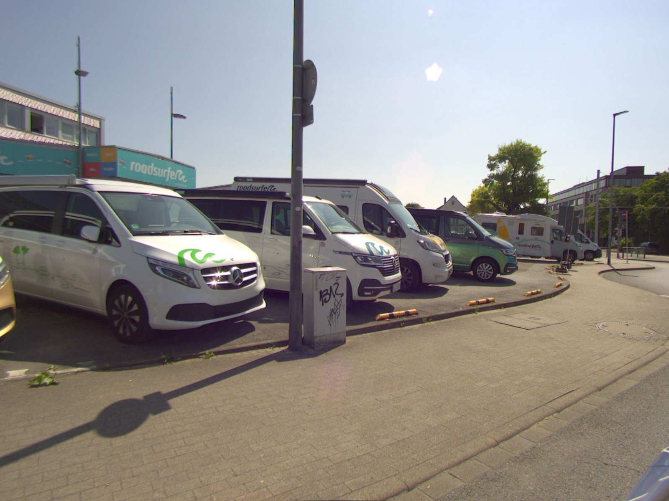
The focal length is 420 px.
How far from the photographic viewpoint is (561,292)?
36.7 ft

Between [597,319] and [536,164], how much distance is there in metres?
48.6

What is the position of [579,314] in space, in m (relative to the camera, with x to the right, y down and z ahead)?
(4.92, 1.23, 8.22)

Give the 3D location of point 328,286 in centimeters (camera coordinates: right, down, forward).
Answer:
(-8, 46, 546)

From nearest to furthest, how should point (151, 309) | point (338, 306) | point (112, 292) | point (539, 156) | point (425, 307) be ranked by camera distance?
point (151, 309)
point (112, 292)
point (338, 306)
point (425, 307)
point (539, 156)

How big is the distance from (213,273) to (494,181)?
5253 centimetres

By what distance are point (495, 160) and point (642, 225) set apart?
36.4 m

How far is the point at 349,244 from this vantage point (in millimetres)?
6893

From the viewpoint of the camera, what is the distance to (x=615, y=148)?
998 inches

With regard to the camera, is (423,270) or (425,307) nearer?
(425,307)

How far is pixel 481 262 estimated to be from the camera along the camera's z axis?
39.1 feet

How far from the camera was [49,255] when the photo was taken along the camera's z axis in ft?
18.4

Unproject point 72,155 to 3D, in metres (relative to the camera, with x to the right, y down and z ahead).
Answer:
(-12.21, -4.28, 19.56)

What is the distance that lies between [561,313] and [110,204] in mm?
8583

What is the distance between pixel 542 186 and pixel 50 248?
176 ft

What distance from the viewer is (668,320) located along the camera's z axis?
7707mm

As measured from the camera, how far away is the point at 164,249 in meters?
4.91

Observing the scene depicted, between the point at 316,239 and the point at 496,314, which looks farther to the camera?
the point at 496,314

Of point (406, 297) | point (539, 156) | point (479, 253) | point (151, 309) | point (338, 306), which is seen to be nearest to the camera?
point (151, 309)

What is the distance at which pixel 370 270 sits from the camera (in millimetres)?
6839

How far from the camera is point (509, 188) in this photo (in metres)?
55.0

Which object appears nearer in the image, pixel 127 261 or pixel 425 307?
pixel 127 261

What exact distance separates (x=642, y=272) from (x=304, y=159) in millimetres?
22133
